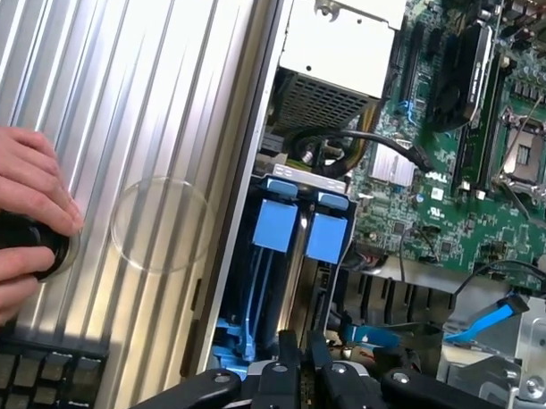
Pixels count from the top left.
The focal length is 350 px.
**In this picture, how far from the camera is the disk at <160, 225>?**
It's about 34.3 centimeters away.

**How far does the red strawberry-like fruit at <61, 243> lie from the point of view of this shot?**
This image doesn't seem to have a red strawberry-like fruit in it.

